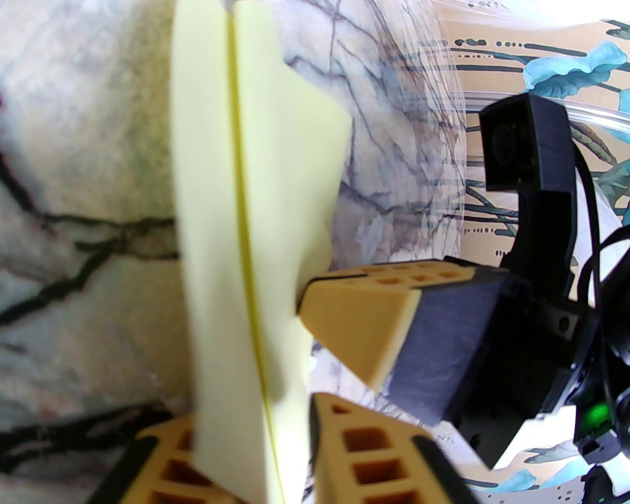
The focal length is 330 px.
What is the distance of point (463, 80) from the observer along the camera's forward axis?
1.890 feet

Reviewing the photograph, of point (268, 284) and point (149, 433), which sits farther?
point (268, 284)

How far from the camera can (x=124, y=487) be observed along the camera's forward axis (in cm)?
4.2

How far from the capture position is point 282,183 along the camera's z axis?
9.5cm

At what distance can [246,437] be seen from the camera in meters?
0.065

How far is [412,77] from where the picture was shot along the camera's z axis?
8.74 inches

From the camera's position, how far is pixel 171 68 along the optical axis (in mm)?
64

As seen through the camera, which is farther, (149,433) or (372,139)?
(372,139)

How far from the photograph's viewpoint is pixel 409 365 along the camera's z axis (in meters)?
0.090

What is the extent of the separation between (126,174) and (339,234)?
0.096m

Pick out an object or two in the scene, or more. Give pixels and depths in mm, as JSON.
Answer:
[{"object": "paper", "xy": [217, 196], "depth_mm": 75}]

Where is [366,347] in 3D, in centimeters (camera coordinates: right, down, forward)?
(2.5, 3.2, 9.3)

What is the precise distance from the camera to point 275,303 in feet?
0.318

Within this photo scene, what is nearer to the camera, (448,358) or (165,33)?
(165,33)

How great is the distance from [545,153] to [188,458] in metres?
0.152

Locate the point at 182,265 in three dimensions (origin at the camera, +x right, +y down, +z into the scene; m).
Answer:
(-0.024, 0.005, 0.076)

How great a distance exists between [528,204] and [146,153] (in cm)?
14.6
